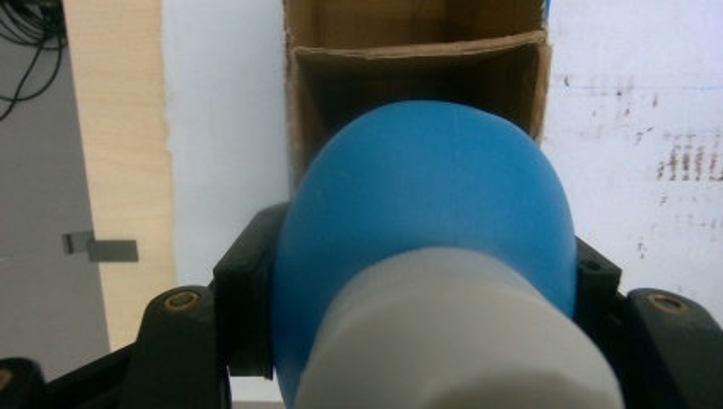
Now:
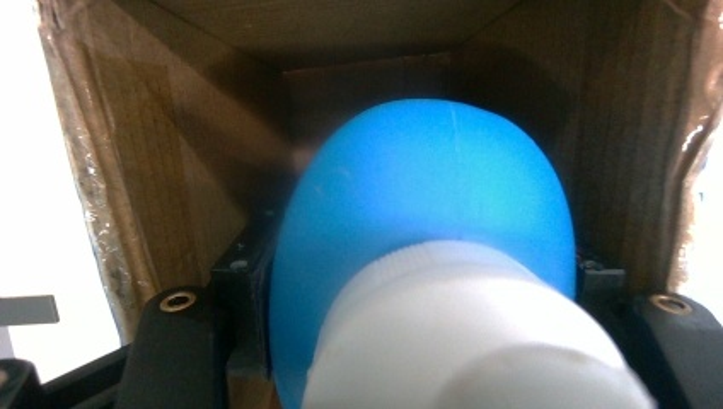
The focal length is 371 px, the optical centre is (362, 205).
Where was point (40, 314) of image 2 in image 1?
[124, 254]
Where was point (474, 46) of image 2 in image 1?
[458, 78]
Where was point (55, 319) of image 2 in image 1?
[136, 259]
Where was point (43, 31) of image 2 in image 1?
[286, 85]
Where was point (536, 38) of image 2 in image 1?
[487, 83]
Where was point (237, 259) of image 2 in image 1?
on the gripper
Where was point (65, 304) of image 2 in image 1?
[144, 247]
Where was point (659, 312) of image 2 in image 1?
on the gripper
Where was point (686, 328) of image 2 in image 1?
on the gripper
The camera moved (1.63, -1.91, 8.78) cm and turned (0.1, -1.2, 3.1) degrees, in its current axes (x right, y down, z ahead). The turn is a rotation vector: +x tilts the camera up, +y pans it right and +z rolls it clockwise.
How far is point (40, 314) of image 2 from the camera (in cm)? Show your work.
Match in image 1: (124, 254)
Lens distortion: small
With the camera's turn undone = (124, 254) rotated by (-0.1, 1.2, -3.1) degrees = (138, 266)
Disparity in x = 138 − 40 = 98 px
Pixels from centre = 138 − 362 = -224 px
Depth = (focal length × move right − pixels from centre × move ahead) ÷ disparity = (371 × 1.63 − (-224) × 8.78) ÷ 98 = (604.73 − (-1966.72)) ÷ 98 = 2571.45 ÷ 98 = 26.2 cm
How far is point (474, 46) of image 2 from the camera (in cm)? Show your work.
Match in image 1: (458, 78)
Lens distortion: small
With the camera's turn undone = (458, 78) rotated by (-0.1, 1.2, -3.1) degrees = (459, 73)
Disparity in y = 73 − 46 = 27 px
Pixels from centre = 73 − 205 = -132 px
Depth = (focal length × move down − pixels from centre × move ahead) ÷ disparity = (371 × (-1.91) − (-132) × 8.78) ÷ 27 = (-708.61 − (-1158.96)) ÷ 27 = 450.35 ÷ 27 = 16.7 cm
